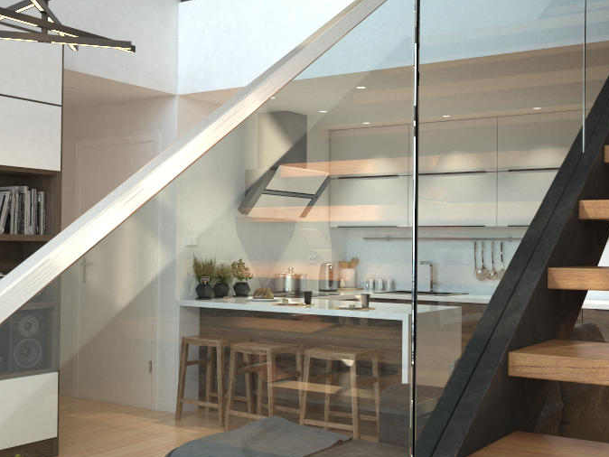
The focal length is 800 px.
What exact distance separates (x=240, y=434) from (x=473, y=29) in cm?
100

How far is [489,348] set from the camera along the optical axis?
1676 mm

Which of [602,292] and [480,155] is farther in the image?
[602,292]

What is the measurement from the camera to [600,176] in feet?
7.42

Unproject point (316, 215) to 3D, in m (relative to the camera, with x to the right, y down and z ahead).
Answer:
(0.02, -0.02, 1.16)

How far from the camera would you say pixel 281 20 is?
5.58m

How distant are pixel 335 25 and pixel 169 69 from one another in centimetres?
506

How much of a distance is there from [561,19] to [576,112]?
27cm

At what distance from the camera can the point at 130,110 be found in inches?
253

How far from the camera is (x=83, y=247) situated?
82cm

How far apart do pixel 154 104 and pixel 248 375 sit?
17.9 feet

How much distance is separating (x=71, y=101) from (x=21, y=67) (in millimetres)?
1898

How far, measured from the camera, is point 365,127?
1.28 meters

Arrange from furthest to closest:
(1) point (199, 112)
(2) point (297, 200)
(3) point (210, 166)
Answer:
1. (1) point (199, 112)
2. (2) point (297, 200)
3. (3) point (210, 166)

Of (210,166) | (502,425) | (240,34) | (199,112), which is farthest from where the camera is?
(199,112)

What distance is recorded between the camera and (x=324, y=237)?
1.18 m

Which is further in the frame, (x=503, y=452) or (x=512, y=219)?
(x=512, y=219)

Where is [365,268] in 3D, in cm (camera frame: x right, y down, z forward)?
(10, 6, 128)

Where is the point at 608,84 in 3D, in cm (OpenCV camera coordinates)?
(96, -46, 250)

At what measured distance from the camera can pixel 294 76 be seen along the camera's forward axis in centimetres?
111

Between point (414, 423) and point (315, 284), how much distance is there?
41 centimetres

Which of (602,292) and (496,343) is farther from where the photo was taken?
(602,292)

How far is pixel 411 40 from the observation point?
1.41 m
